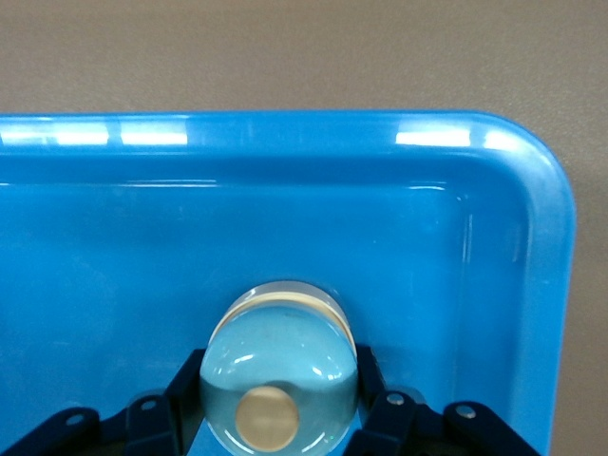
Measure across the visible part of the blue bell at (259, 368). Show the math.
True span ≈ 5.4 cm
Edges: (200, 368), (356, 368)
Apparent span = 356 - 200 = 156 px
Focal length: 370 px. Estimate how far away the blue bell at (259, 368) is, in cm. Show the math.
Depth = focal length * true span / apparent span = 370 * 5.4 / 156 = 12.8 cm
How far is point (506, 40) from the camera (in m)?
0.13
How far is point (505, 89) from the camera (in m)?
0.14
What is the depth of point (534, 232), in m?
0.11
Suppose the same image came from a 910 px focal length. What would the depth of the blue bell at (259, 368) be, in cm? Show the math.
Depth = focal length * true span / apparent span = 910 * 5.4 / 156 = 31.5 cm
